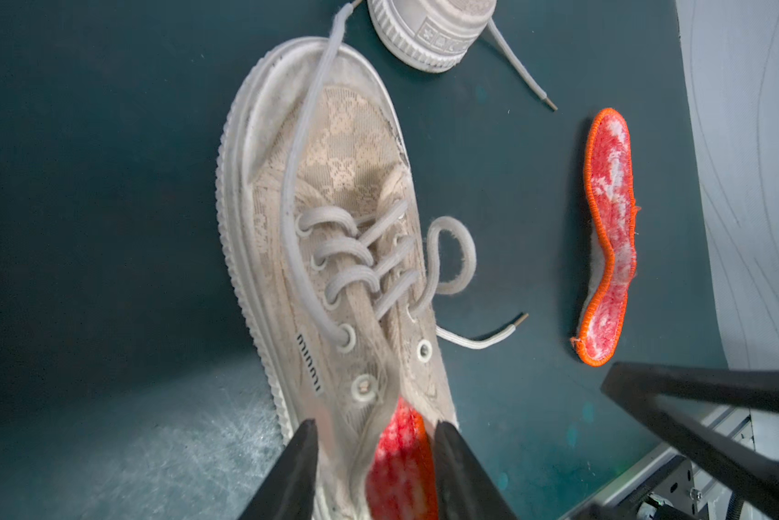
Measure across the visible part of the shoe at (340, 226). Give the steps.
Physical size: about 18.2 cm
Edge pixels: (280, 45), (436, 513)
Size in the image = sqrt((436 - 280)^2 + (513 - 45)^2) = 493 px
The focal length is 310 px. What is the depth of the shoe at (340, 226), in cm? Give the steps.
Distance = focal length * physical size / size in the image = 310 * 18.2 / 493 = 11.4 cm
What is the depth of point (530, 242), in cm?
25.6
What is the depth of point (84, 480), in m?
0.130
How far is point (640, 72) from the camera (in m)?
0.355
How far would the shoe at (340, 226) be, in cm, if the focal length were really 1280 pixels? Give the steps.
Distance = focal length * physical size / size in the image = 1280 * 18.2 / 493 = 47.3 cm
